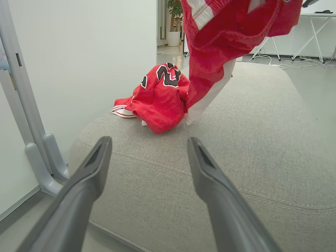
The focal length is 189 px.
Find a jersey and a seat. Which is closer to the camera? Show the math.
Jersey: at (163, 96), depth ≈ 36.4 cm
Seat: at (244, 154), depth ≈ 31.5 cm
Depths: 31.5 < 36.4
Closer to the camera: seat
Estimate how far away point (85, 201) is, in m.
0.071
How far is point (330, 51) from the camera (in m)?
2.651
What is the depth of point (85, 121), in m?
0.793
